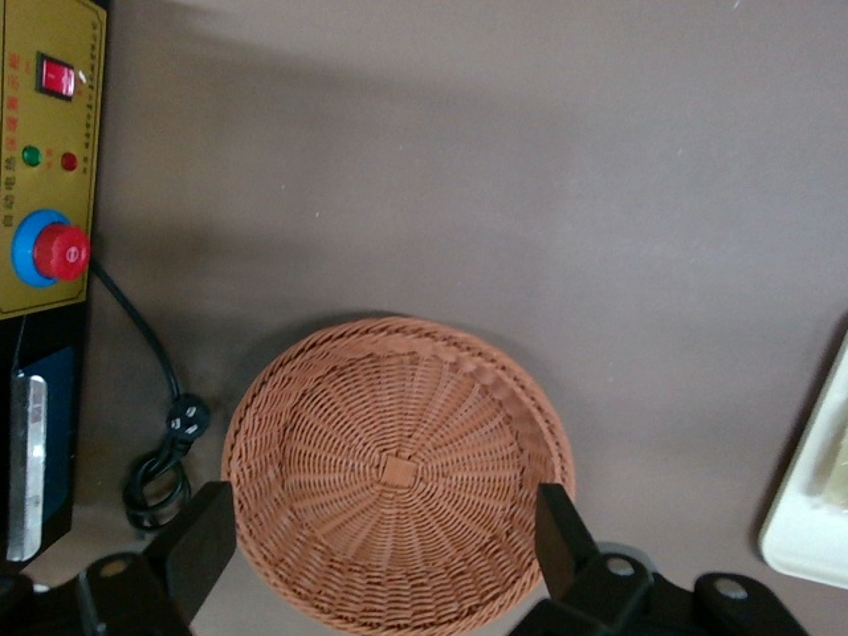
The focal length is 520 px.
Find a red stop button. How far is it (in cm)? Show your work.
Location: (61, 252)
Edge pixels: (62, 224), (62, 281)
Span in pixels = 281 − 224 = 57 px
Physical span ≈ 4.2 cm
Distance = focal length × physical span ÷ span in pixels = 520 × 4.2 ÷ 57 = 38.3 cm
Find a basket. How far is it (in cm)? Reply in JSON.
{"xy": [398, 476], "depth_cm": 46.8}
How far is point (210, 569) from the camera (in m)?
0.132
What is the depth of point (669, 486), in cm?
47.8
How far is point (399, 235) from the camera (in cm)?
43.9
